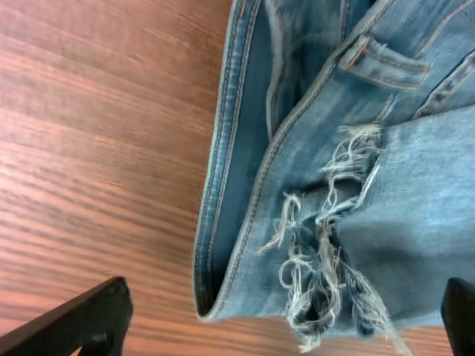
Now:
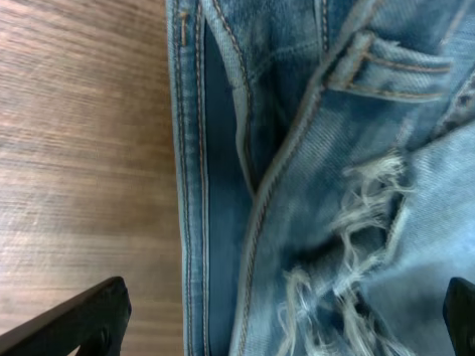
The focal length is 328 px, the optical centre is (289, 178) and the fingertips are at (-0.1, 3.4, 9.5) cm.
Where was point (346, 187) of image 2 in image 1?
[338, 142]
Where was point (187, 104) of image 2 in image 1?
[234, 61]
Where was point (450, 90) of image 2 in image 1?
[429, 87]
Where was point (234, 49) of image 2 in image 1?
[280, 29]
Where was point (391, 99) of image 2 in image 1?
[378, 81]
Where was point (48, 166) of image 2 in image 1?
[128, 87]
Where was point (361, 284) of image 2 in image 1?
[337, 222]
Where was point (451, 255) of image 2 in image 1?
[410, 219]
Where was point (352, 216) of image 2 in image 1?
[339, 167]
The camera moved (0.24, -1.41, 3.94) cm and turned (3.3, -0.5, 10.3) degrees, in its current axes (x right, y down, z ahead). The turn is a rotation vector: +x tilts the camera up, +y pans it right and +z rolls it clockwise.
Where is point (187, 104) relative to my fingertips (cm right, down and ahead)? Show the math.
Same point in image 1: (234, 61)
Lens distortion: small
Corrected for the turn = (234, 61) rotated by (-3.3, 0.5, -10.3) degrees = (220, 93)
Parallax in x = 220 - 187 = 33 px
Pixels from centre = 220 - 289 = -69 px
Depth = (focal length * move right - pixels from centre * move ahead) / parallax = (328 * 0.24 - (-69) * 3.94) / 33 = (78.72 - (-271.86)) / 33 = 350.58 / 33 = 10.6 cm
Right of the camera = (x - centre x) * depth / focal length = (187 - 289) * 10.6 / 328 = -3.3 cm
Down from the camera = (y - centre y) * depth / focal length = (104 - 178) * 10.6 / 328 = -2.4 cm
From the fingertips = (right, down, depth) - fingertips = (-3.3, -2.4, 10.6) - (-0.1, 3.4, 9.5) = (-3.2, -5.8, 1.1) cm
Between the fingers? no
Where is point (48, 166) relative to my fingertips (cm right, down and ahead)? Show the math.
Same point in image 1: (128, 87)
Lens distortion: small
Corrected for the turn = (128, 87) rotated by (-3.3, 0.5, -10.3) degrees = (122, 137)
Parallax in x = 122 - 48 = 74 px
Pixels from centre = 122 - 289 = -167 px
Depth = (focal length * move right - pixels from centre * move ahead) / parallax = (328 * 0.24 - (-167) * 3.94) / 74 = (78.72 - (-657.98)) / 74 = 736.7 / 74 = 10.0 cm
Right of the camera = (x - centre x) * depth / focal length = (48 - 289) * 10.0 / 328 = -7.3 cm
Down from the camera = (y - centre y) * depth / focal length = (166 - 178) * 10.0 / 328 = -0.4 cm
From the fingertips = (right, down, depth) - fingertips = (-7.3, -0.4, 10.0) - (-0.1, 3.4, 9.5) = (-7.2, -3.8, 0.5) cm
Between the fingers? no
